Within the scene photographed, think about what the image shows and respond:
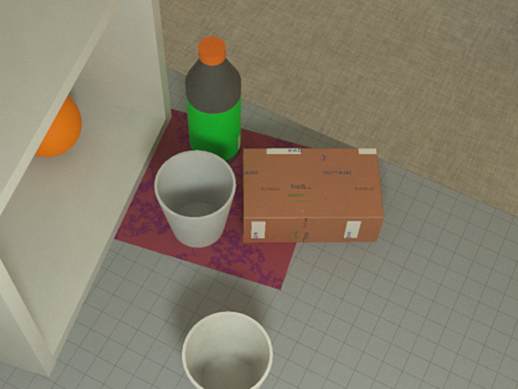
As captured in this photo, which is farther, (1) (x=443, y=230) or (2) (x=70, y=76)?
(1) (x=443, y=230)

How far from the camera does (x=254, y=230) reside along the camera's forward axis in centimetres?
98.2

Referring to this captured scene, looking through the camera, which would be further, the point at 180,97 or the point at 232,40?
the point at 232,40

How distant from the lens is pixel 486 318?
3.169ft

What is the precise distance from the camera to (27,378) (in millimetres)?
917

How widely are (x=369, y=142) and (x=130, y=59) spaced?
114.9cm

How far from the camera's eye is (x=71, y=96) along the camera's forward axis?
109.2 centimetres

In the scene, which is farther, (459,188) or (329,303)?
(459,188)

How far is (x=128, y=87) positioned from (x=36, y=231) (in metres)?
0.209

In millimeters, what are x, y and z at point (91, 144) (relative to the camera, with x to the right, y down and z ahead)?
(-210, -62, 1054)

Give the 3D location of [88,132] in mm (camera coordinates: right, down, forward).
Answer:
(-215, -78, 1064)

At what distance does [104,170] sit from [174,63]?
1.180 m

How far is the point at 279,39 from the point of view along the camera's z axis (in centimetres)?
222.4

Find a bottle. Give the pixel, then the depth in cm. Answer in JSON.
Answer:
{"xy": [214, 102], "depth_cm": 94.5}

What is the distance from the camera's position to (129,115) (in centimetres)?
107.9

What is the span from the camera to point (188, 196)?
101.9cm

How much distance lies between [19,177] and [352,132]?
4.745 feet

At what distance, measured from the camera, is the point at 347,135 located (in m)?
2.071
